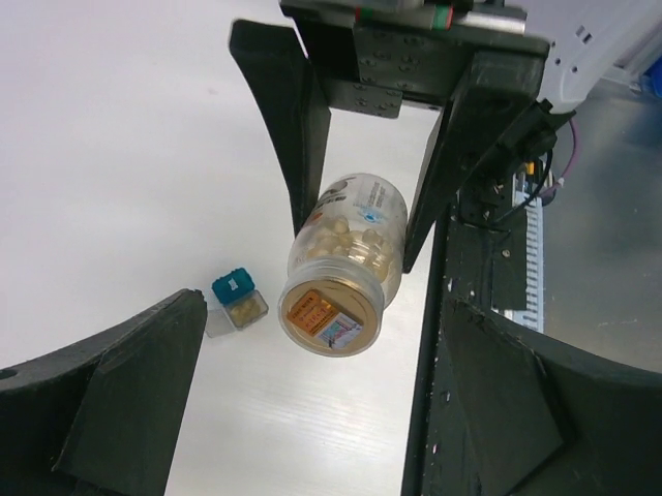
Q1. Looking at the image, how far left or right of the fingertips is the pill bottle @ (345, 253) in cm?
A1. 0.9 centimetres to the right

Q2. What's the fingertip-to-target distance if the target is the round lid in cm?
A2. 0.8 centimetres

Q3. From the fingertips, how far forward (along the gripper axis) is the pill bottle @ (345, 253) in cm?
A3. 1.7 centimetres

